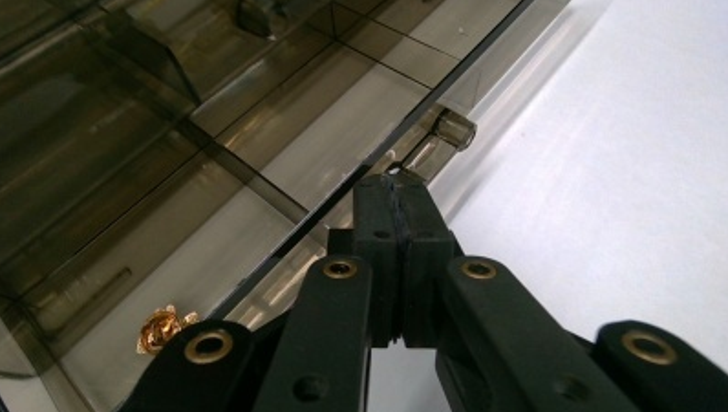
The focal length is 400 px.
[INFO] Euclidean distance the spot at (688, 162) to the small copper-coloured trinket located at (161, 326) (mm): 174
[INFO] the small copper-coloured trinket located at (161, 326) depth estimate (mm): 114
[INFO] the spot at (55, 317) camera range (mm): 116
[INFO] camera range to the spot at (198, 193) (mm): 135
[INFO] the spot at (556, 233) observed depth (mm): 121
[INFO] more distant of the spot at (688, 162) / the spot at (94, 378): spot at (688, 162)
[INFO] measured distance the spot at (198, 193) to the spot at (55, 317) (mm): 55
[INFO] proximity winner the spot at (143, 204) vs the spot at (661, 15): spot at (143, 204)
